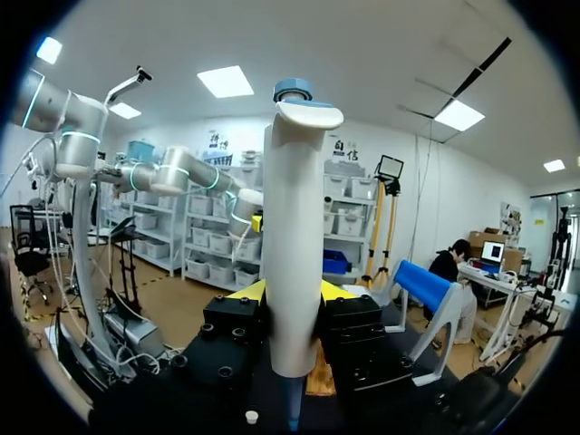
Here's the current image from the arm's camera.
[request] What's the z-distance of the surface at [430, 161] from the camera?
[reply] around 242.0 centimeters
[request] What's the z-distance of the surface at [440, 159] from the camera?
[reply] around 239.7 centimeters
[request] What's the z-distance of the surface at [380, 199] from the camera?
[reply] around 189.6 centimeters
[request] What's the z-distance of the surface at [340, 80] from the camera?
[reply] around 170.7 centimeters
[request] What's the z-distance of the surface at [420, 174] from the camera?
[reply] around 242.9 centimeters
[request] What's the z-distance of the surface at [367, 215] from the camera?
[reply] around 236.3 centimeters
